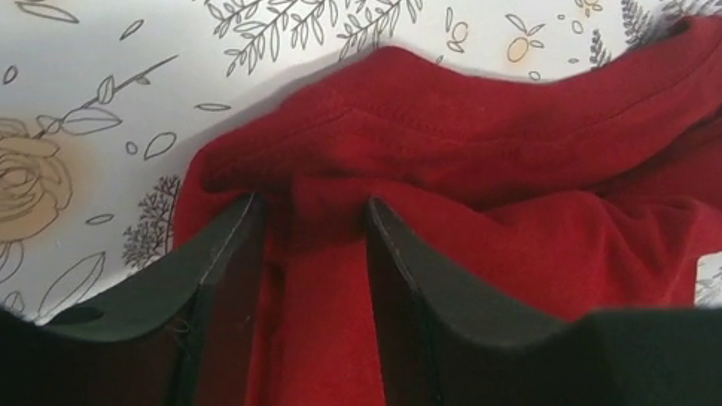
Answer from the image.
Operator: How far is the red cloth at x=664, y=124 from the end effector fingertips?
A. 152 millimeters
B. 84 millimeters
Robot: A.
